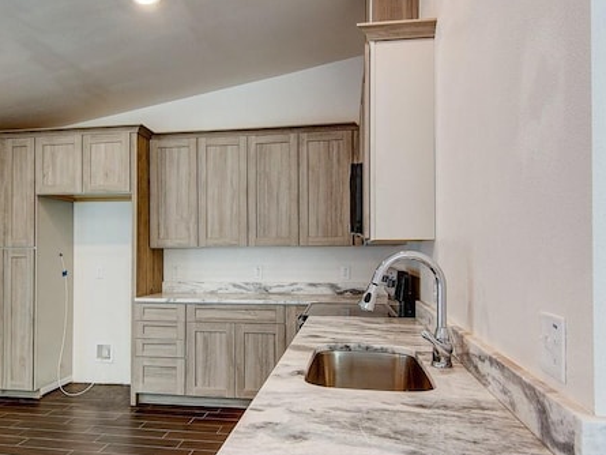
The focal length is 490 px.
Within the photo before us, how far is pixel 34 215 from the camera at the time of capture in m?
3.99

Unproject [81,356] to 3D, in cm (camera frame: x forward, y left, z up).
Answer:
(447, 214, -124)

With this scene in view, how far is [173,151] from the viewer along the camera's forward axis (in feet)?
13.9

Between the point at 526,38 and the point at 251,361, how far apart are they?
3.25 m

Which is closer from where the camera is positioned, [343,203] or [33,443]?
[33,443]

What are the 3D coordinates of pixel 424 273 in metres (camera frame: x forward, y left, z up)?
(2.67, -0.64, -0.25)

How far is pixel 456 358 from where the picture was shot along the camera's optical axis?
1.61m

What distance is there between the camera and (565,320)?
0.92 meters

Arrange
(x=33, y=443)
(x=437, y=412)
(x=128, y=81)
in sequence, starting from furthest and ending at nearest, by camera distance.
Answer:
1. (x=128, y=81)
2. (x=33, y=443)
3. (x=437, y=412)

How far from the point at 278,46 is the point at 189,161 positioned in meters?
1.21

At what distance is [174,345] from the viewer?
391cm

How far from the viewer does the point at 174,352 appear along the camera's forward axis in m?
3.91

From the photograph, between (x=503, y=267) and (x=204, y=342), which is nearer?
(x=503, y=267)

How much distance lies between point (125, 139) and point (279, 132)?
1298 millimetres

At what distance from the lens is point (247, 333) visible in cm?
387

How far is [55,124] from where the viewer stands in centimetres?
450

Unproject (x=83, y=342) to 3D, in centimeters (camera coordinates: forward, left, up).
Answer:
(447, 211, -111)

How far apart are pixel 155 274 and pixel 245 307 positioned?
101cm

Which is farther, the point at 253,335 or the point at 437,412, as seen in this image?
the point at 253,335

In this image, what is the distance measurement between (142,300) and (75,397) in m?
1.11

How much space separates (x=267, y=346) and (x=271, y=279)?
0.75m

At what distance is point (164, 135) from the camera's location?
4233 millimetres

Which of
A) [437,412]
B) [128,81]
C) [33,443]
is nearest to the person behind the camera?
[437,412]
